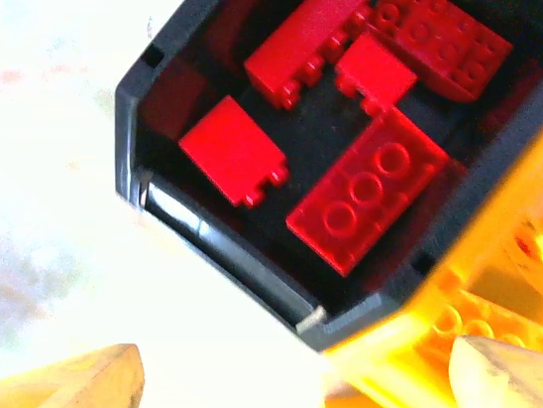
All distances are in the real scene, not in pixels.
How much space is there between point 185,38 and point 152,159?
0.056 metres

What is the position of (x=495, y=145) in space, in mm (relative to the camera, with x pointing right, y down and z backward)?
(72, -19, -121)

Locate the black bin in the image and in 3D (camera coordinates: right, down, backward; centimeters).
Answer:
(217, 256), at (-2.4, 2.3, -17.3)

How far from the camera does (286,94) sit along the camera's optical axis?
177 mm

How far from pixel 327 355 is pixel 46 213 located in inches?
6.59

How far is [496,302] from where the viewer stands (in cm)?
18.9

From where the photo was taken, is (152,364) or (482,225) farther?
(152,364)

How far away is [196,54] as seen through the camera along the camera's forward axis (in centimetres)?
14.2

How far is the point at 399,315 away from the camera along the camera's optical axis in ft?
0.408

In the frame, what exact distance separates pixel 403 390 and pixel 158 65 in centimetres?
15.8

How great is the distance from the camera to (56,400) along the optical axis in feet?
0.219

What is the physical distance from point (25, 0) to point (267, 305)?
0.213 metres

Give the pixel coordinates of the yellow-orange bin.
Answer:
[524,216]

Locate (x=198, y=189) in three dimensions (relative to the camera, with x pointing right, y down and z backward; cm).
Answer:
(-3.3, -0.7, -17.6)

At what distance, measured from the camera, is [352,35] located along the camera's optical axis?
17.9 cm

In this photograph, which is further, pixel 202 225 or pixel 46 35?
pixel 46 35

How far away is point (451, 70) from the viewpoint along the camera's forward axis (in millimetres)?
177

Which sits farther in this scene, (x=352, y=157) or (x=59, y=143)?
(x=59, y=143)

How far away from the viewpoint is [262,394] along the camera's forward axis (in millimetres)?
204
